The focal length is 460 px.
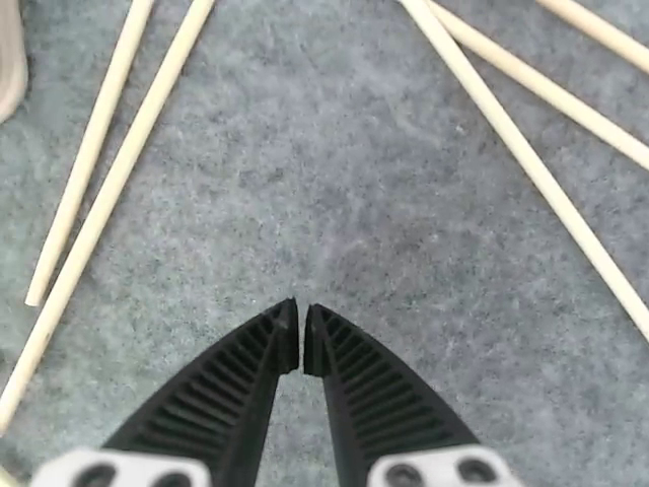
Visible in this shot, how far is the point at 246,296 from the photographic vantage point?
0.16 metres

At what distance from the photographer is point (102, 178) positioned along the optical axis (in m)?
0.16

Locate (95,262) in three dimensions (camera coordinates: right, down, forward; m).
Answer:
(-0.076, 0.008, 0.157)

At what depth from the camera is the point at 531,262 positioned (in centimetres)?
15.5

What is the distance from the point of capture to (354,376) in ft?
0.33

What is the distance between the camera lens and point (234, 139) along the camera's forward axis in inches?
6.13

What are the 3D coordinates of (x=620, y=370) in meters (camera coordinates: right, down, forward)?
(0.101, 0.045, 0.155)

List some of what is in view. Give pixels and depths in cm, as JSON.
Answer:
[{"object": "carpet", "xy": [355, 152], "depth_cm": 15.5}]

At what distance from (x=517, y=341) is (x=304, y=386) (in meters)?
0.07

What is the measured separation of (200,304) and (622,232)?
5.68 inches

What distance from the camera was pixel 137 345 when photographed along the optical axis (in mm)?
157

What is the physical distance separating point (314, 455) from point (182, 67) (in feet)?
0.45

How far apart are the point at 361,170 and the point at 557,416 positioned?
0.11 m

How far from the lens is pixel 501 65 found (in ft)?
0.50

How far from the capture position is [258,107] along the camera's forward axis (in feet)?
0.51
